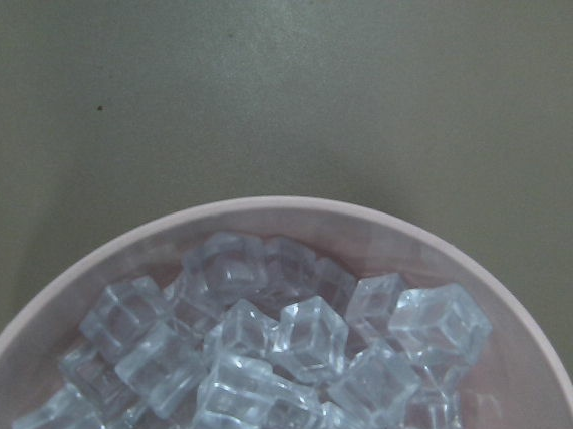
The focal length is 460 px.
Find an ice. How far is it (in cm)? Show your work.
Pixel: (313, 333)
Edges: (305, 382), (315, 297)
Size in pixels = √((315 − 305)² + (382 − 297)²) = 86 px
Real size ≈ 3.2 cm
Depth = focal length × real size ÷ size in pixels = 460 × 3.2 ÷ 86 = 17.1 cm
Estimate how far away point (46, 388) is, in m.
0.17
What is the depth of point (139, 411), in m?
0.17
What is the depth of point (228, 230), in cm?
16.0
